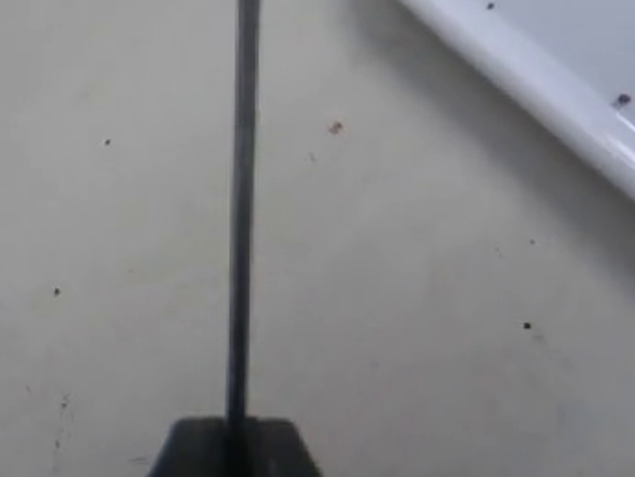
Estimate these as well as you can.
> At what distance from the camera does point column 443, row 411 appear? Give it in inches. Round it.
10in
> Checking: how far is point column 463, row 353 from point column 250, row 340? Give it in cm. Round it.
6cm
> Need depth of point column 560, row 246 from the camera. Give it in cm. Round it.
26cm
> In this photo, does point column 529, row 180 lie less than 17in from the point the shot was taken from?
Yes
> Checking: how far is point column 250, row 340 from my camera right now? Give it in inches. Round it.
10in
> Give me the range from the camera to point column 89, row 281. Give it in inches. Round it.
11in
